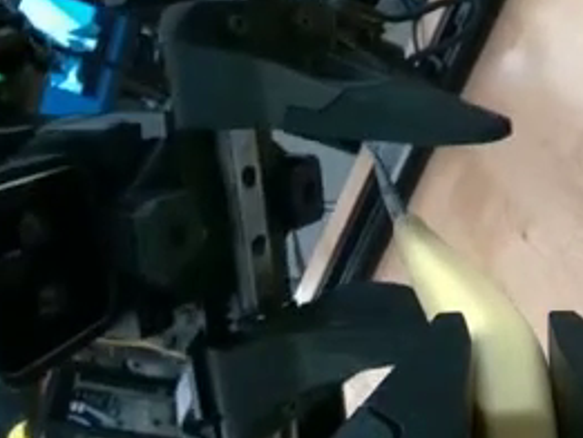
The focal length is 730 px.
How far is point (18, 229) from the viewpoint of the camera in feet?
0.61

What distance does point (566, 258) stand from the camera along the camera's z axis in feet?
1.33

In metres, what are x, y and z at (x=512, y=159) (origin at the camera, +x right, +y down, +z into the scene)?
(0.157, -0.042, 0.497)

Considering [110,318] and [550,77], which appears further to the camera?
[550,77]

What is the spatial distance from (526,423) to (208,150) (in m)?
0.14

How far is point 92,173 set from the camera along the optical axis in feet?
0.69

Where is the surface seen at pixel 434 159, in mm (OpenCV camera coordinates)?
(127, -52, 626)

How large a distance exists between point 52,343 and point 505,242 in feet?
1.14

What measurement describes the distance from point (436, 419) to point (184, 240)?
14.3 cm

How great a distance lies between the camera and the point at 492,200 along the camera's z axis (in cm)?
50.7

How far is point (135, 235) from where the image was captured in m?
0.20

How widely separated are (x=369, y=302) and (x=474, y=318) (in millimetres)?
101

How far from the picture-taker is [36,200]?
192 millimetres

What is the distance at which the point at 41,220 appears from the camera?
0.19 meters

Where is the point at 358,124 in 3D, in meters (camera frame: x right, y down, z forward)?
(0.016, -0.022, 0.168)

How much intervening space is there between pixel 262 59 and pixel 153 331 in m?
0.08

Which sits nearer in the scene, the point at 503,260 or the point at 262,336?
the point at 262,336

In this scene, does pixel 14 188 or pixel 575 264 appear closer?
pixel 14 188

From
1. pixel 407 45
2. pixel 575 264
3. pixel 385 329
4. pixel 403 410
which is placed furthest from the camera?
pixel 407 45

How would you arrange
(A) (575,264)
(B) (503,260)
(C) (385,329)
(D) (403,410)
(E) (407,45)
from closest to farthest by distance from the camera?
1. (D) (403,410)
2. (C) (385,329)
3. (A) (575,264)
4. (B) (503,260)
5. (E) (407,45)

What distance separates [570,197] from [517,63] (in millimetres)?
156

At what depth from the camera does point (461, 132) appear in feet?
0.52

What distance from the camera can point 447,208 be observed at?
0.57m
